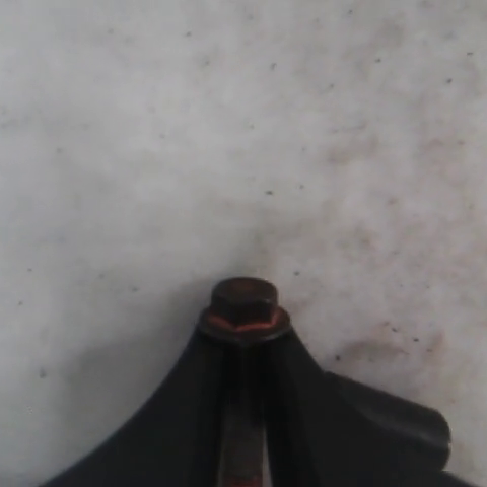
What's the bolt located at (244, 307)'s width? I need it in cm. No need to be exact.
2 cm
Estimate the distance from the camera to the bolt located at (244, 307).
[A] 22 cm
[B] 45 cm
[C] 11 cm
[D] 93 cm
[C]
